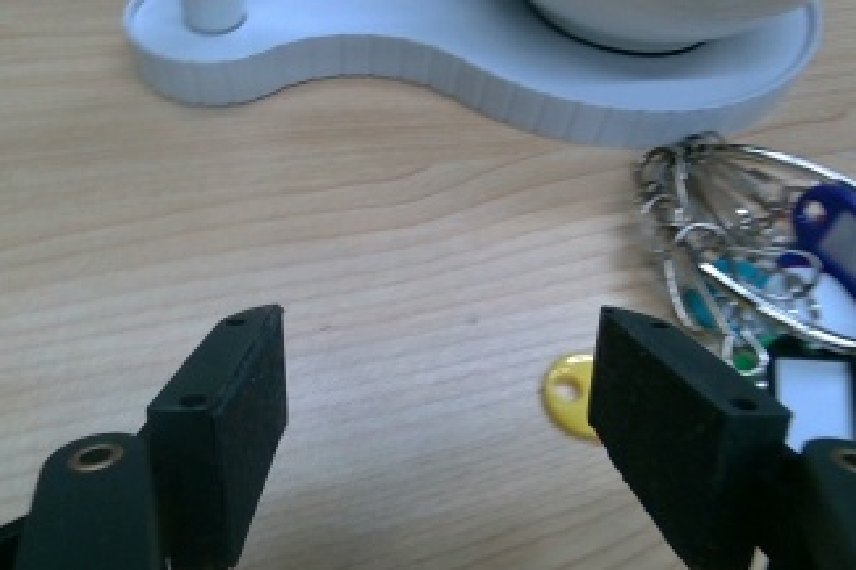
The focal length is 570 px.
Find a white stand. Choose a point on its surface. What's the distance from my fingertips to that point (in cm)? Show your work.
Where the fingertips would meet: at (437, 348), depth ~ 11.2 cm
White stand: at (476, 48), depth ~ 18.7 cm
Forward = object depth - fingertip depth = 18.7 - 11.2 = 7.5 cm
Right of the fingertips ~ 2.0 cm
Down from the fingertips ~ -9.4 cm
Total distance = sqrt(forward**2 + right**2 + down**2) = sqrt(7.5**2 + 2.0**2 + (-9.4)**2) = 12.2 cm
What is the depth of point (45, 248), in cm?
15.5
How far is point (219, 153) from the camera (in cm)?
17.7
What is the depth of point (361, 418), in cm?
13.5
